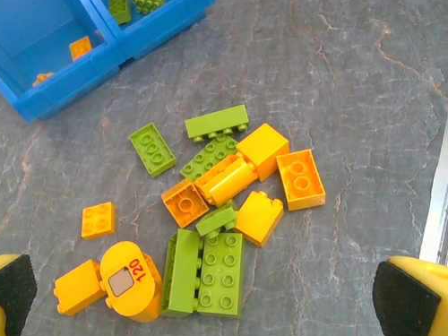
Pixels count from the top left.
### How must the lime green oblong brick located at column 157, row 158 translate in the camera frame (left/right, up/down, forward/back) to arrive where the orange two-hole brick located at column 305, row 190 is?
13.5 cm to the right; 2.4 cm down; 8.3 cm back.

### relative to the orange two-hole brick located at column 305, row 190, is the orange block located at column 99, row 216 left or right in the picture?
Left.

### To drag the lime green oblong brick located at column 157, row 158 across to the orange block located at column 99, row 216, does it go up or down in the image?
Down.

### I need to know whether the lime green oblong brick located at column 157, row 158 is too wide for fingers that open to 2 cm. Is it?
Yes.

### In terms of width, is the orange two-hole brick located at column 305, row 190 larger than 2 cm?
Yes.

